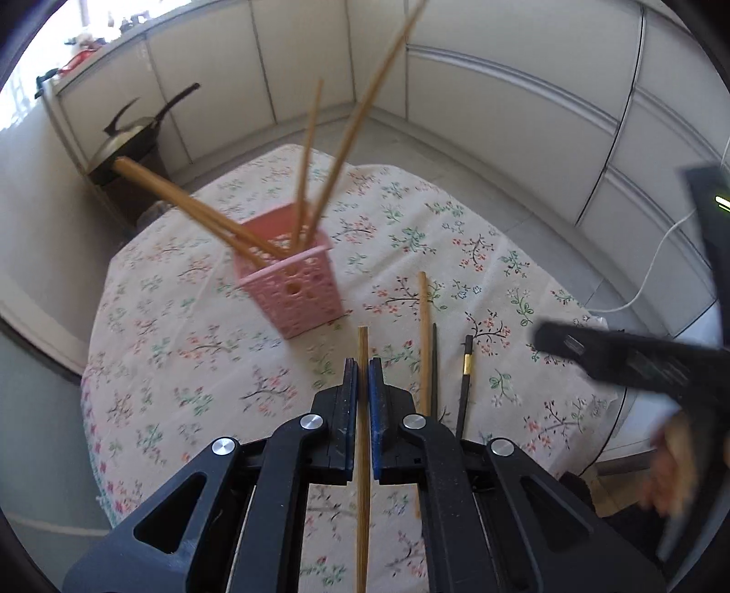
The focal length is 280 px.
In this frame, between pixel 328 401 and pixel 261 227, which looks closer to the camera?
pixel 328 401

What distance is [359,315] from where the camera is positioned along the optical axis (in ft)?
0.933

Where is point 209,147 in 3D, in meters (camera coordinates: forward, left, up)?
(0.945, 0.663, 0.637)

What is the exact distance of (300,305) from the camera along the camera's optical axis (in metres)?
0.244

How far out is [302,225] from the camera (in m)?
0.234

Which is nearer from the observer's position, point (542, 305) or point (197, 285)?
point (542, 305)

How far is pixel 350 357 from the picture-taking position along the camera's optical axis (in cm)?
26.2

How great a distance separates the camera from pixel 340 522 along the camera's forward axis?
0.177 metres

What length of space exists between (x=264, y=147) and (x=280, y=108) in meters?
0.198

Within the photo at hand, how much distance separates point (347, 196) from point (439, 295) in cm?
20.9

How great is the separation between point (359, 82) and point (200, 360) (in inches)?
51.99

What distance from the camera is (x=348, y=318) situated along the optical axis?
0.930ft

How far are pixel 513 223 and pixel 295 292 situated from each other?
73.7 centimetres

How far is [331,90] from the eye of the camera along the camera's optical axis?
1054 mm

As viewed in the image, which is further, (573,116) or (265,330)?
(573,116)

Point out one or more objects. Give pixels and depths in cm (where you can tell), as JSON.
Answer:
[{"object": "floral tablecloth", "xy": [191, 356], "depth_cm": 26.9}, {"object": "pink perforated holder", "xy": [297, 292], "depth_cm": 22.8}, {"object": "light wooden chopstick", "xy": [363, 438], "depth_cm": 12.8}, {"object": "dark pan", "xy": [132, 132]}]

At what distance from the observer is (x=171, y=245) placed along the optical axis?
36.5 centimetres

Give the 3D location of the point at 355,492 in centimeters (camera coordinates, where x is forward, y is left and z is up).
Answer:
(19.3, 0.8, -16.2)
